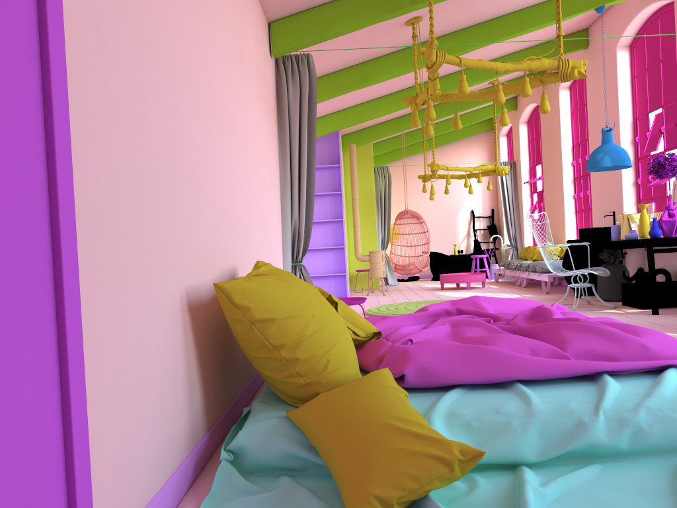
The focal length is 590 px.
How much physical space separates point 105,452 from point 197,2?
2091 mm

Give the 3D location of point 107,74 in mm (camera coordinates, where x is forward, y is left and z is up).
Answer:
(1662, 655, 528)

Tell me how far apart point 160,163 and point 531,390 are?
1747 millimetres

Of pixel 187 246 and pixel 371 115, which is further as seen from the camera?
pixel 371 115

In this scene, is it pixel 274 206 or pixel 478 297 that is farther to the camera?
pixel 274 206

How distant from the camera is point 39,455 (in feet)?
4.08

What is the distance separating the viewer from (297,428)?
229 cm

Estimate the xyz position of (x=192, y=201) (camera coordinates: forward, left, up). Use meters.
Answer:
(2.47, 0.62, 0.25)

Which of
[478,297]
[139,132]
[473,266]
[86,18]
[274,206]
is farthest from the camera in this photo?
[473,266]

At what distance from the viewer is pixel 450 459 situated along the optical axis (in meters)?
1.84

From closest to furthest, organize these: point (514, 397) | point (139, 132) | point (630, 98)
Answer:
point (139, 132), point (514, 397), point (630, 98)

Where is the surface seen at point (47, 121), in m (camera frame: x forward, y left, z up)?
(1.33, 0.66, 0.32)

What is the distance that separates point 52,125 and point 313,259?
29.7 ft

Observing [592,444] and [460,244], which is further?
[460,244]

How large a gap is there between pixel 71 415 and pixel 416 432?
1058mm

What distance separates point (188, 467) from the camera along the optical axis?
86.2 inches

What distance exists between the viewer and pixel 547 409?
7.46ft

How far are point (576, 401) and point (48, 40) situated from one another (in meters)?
2.16

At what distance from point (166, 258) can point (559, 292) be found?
8.46 metres

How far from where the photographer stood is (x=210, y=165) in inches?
111

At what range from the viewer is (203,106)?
9.05 ft

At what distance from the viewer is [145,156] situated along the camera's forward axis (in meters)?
1.93

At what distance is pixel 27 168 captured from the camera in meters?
1.26
